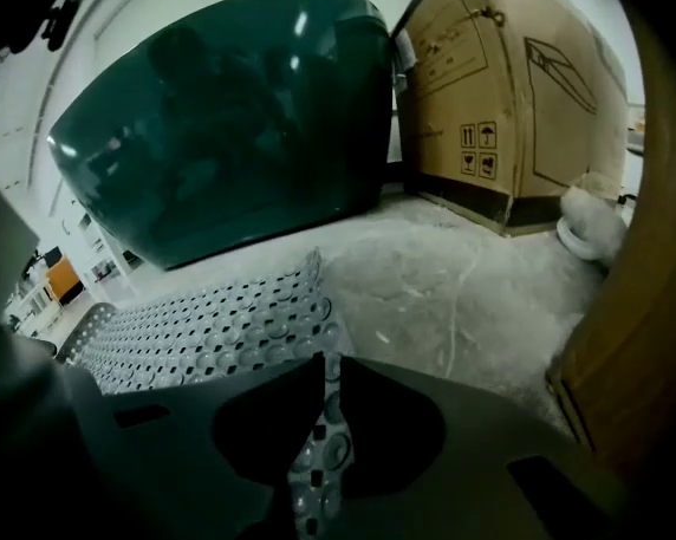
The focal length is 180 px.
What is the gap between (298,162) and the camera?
0.32 metres

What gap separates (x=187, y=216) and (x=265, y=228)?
19.1cm

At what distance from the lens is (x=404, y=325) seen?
0.15 metres

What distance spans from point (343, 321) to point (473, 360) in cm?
11.9

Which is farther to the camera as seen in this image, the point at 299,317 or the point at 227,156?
the point at 227,156

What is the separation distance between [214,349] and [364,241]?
27.3 centimetres

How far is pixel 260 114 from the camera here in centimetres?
23.9

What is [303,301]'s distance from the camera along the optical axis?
0.682ft

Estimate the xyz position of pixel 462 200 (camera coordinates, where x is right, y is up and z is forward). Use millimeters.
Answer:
(263, 146, 320)

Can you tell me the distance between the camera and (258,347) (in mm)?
163

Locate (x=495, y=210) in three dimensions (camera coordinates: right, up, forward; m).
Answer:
(0.268, 0.099, 0.239)

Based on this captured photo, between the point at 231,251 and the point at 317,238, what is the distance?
23.7 cm

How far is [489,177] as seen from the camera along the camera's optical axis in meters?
0.23

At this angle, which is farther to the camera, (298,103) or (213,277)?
(213,277)

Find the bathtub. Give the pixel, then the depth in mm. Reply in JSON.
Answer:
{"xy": [223, 117], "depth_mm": 225}

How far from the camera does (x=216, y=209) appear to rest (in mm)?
337

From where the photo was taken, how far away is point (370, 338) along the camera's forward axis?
5.95 inches
